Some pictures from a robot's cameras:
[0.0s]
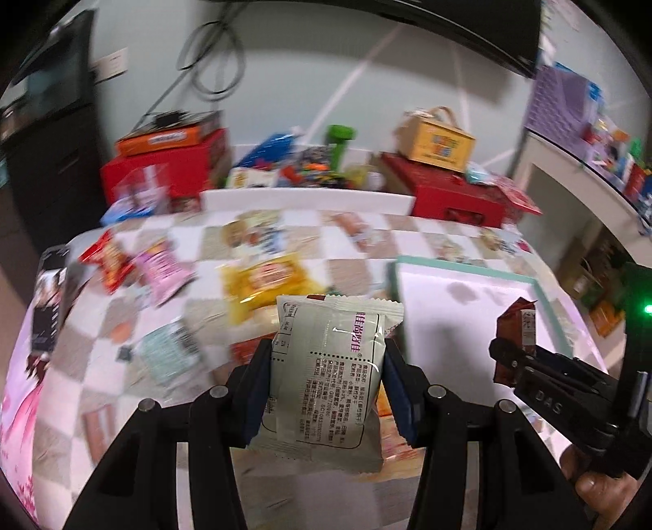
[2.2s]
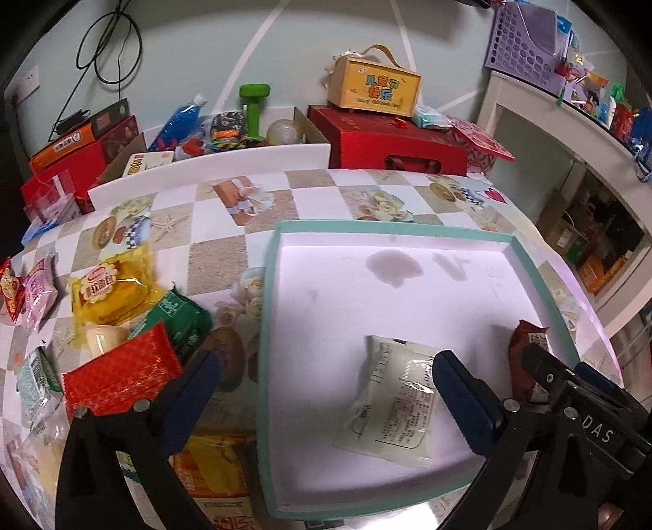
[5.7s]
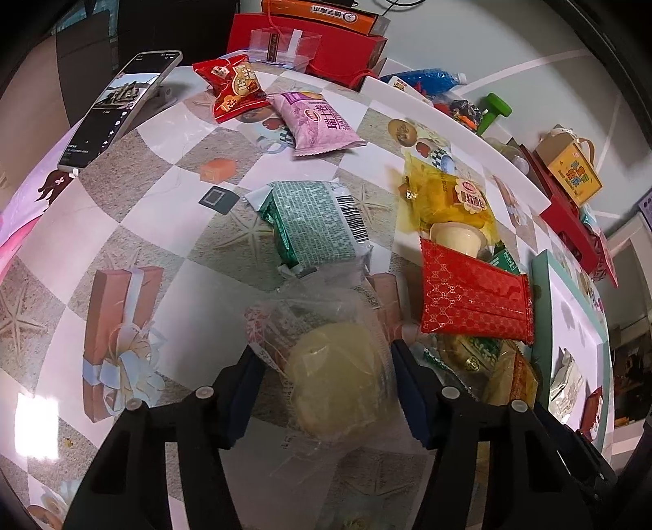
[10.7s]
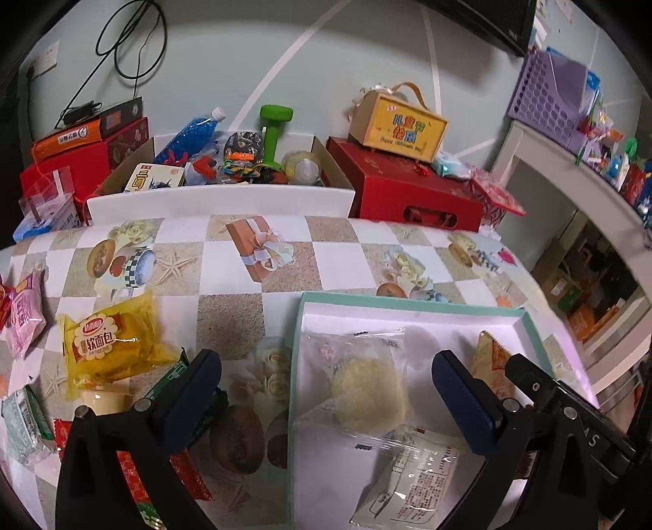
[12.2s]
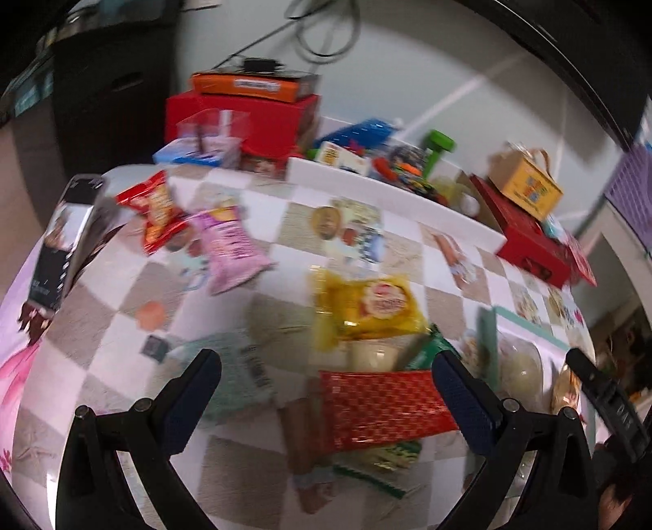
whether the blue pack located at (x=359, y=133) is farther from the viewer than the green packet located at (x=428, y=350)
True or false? True.
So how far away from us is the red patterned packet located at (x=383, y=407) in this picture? About 6.2 in.
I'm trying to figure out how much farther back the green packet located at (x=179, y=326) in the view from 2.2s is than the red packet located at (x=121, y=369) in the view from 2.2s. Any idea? About 1.5 in.
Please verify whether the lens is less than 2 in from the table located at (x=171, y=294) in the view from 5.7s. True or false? False.
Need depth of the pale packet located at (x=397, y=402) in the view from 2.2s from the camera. About 5.5 in.
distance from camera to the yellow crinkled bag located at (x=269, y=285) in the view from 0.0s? About 10.1 in.
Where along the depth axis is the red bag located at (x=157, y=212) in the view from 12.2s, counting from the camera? About 8.1 in.
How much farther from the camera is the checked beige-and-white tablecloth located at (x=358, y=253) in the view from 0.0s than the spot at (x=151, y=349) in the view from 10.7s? 8.5 in.
